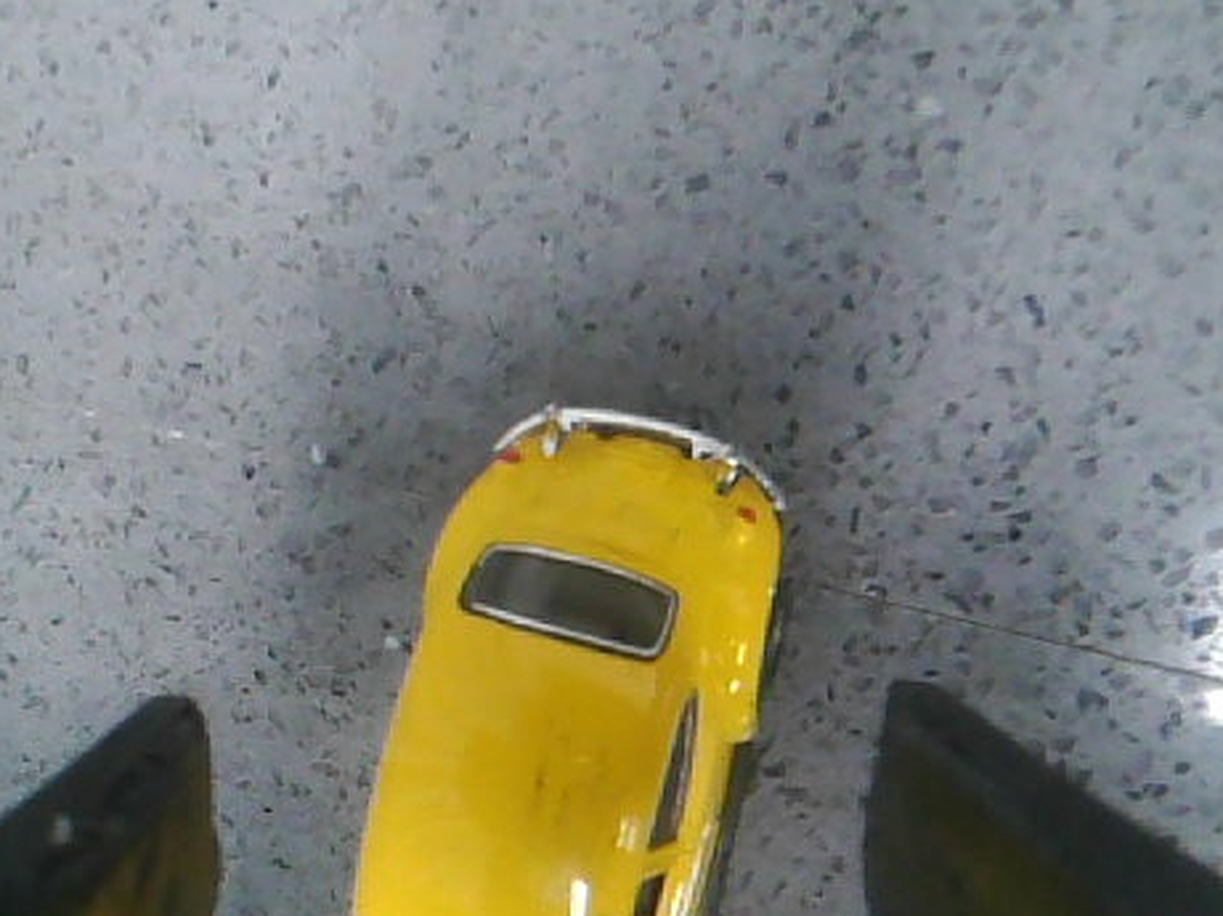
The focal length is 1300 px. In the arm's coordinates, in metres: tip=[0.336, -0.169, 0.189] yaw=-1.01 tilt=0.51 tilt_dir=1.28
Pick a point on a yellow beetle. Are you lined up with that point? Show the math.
Yellow beetle: pixel (566, 768)
Where the gripper would land: (629, 769)
Error right in the image ≈ -0.006 m
Error up in the image ≈ -0.001 m
Image right, in the arm's axes = (cos(yaw), sin(yaw)) = (cos(-1.01), sin(-1.01)) = (0.532, -0.847)
Image up, in the arm's axes = (-sin(yaw), cos(yaw)) = (0.847, 0.532)
Move = error right × image right + error up × image up = -0.006 × (0.532, -0.847) + (-0.001) × (0.847, 0.532) = (-0.004, 0.005) m
New position = tip + move = (0.336, -0.169) + (-0.004, 0.005) = (0.332, -0.164) m
Distance to move = √((-0.004)² + 0.005²) = 0.006 m
Lined up (within 0.02 m)? 0.006 < 0.02, so yes
